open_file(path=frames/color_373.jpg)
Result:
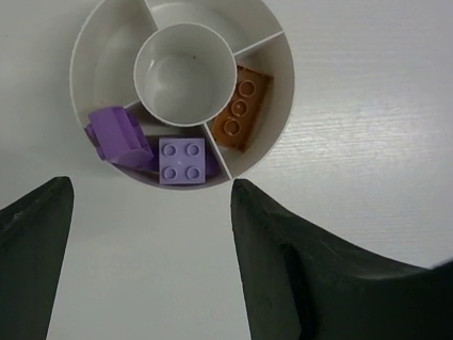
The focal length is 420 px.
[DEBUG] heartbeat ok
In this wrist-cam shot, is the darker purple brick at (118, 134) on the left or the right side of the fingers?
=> left
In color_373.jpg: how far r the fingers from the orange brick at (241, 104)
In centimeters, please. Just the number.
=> 18.8
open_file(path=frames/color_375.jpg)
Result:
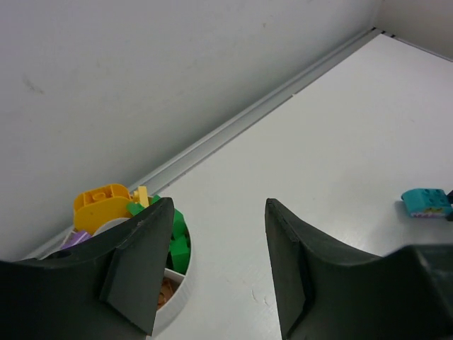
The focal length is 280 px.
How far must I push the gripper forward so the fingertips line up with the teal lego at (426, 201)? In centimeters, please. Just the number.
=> 14.2
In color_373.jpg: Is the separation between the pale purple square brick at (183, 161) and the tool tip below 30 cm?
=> Yes.
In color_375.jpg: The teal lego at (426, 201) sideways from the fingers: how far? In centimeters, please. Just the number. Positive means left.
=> -30.0
